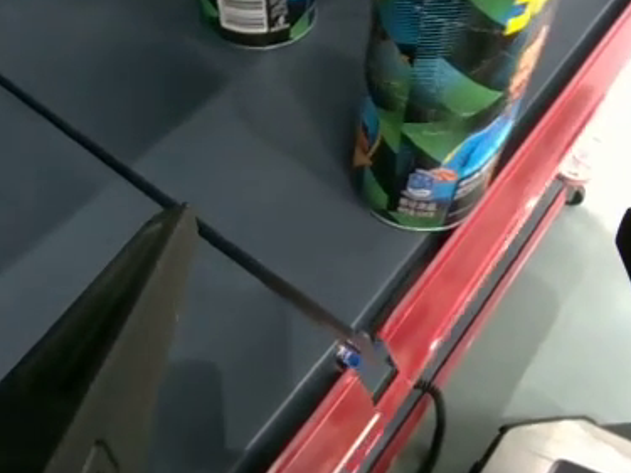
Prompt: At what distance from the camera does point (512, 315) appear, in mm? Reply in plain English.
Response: Somewhere near 1222 mm.

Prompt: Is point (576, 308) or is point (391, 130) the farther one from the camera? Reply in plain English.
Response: It would be point (576, 308).

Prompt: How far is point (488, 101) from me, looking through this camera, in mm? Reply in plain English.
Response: That's 189 mm.

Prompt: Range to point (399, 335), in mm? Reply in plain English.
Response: 243 mm, roughly.

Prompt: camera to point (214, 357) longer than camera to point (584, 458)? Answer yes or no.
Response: no

